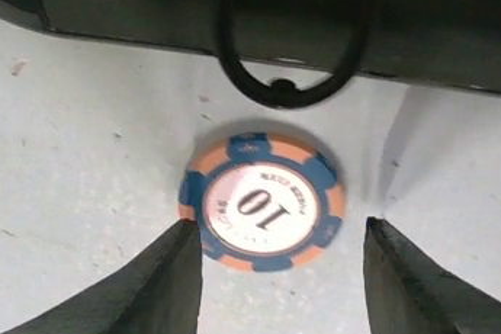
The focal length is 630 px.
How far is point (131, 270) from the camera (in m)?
0.108
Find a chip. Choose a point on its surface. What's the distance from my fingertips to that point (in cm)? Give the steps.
Where the fingertips would meet: at (281, 233), depth ~ 14.9 cm
Chip: at (263, 198), depth ~ 15.0 cm
Forward = object depth - fingertip depth = 15.0 - 14.9 = 0.1 cm
Right of the fingertips ~ -0.4 cm
Down from the fingertips ~ -0.8 cm
Total distance = sqrt(forward**2 + right**2 + down**2) = sqrt(0.1**2 + (-0.4)**2 + (-0.8)**2) = 0.9 cm
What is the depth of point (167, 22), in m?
0.106
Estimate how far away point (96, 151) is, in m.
0.145
